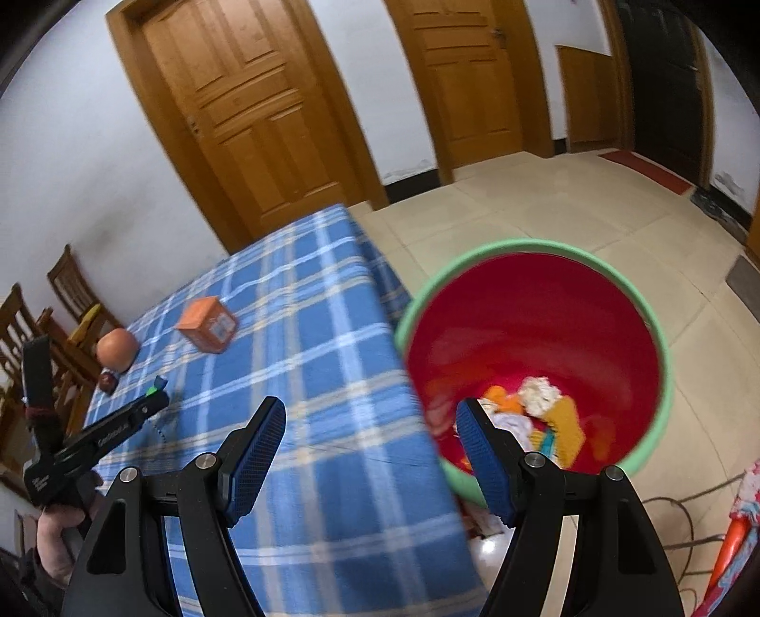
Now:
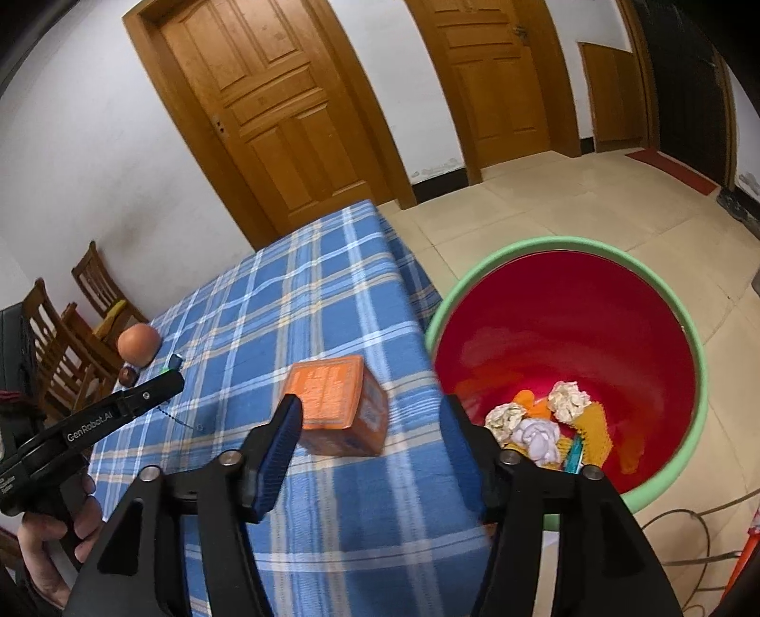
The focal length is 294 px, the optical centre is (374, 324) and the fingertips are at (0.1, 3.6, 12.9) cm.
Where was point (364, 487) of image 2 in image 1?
[344, 480]
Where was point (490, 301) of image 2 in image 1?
[459, 301]
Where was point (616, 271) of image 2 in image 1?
[584, 272]
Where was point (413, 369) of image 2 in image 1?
[386, 368]
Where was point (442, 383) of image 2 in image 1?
[414, 381]
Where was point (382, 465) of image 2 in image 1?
[360, 459]
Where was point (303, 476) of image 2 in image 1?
[286, 472]
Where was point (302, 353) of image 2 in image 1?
[278, 355]
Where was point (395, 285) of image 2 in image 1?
[367, 288]
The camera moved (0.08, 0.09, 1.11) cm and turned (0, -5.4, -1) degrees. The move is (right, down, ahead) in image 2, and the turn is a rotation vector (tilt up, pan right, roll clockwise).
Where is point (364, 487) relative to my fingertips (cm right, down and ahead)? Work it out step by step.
In image 1: (344, 480)
Lens distortion: too large to triangulate
Estimated depth: about 14.9 cm
Right of the camera: about -0.5 cm
Down from the camera: about 9.2 cm
From the fingertips = (right, down, depth) - fingertips = (-0.5, 9.2, 14.9) - (0.1, 3.6, 12.9) = (-0.6, 5.6, 2.0) cm
Between the fingers? no
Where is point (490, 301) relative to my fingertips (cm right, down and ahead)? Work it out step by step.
In image 1: (459, 301)
Lens distortion: small
Corrected for the turn = (459, 301) rotated by (0, 5.4, 1) degrees = (490, 302)
Parallax in y = 302 - 301 = 1 px, too small to triangulate
Estimated depth: about 27.1 cm
Right of the camera: about 11.4 cm
Down from the camera: about -2.3 cm
From the fingertips = (right, down, depth) - fingertips = (11.4, -2.3, 27.1) - (0.1, 3.6, 12.9) = (11.3, -5.9, 14.2) cm
Between the fingers? no
